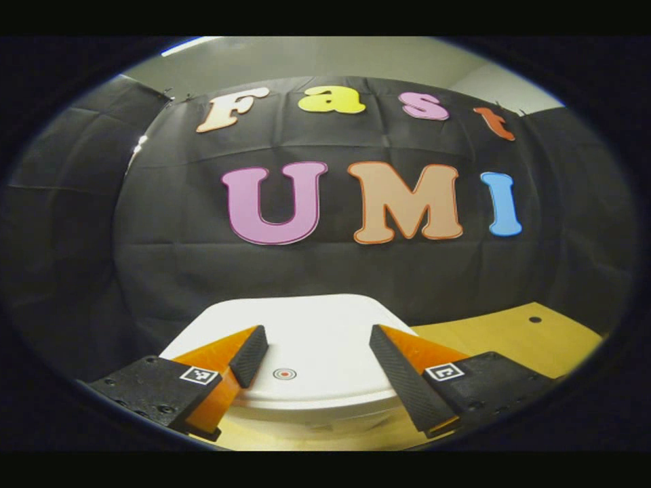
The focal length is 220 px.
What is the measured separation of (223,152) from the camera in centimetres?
59.2

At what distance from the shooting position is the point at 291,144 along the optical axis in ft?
1.933

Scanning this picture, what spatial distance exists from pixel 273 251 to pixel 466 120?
35.90 inches

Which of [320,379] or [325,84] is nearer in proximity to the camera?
[320,379]

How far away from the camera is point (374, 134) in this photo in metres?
0.585

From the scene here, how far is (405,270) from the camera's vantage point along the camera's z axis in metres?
0.616

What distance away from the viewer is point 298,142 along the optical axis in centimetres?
58.9

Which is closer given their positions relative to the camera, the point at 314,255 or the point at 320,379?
the point at 320,379

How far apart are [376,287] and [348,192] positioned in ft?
1.094

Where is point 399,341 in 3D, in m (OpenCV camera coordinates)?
(0.047, 0.069, 0.116)

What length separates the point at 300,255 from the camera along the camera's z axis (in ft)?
2.013

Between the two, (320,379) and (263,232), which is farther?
(263,232)

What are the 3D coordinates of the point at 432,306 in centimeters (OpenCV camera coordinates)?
(36.5, 23.5, 62.9)

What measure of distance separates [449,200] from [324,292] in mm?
505

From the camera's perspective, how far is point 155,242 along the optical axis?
58.5cm

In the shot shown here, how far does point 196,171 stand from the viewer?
59.2 cm

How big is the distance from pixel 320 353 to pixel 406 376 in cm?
7.9

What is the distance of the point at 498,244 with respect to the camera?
0.566m

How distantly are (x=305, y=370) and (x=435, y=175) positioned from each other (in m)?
0.663

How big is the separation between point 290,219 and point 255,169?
0.691 ft

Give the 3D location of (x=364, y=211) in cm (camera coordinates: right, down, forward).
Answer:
(11.2, -10.6, 59.6)
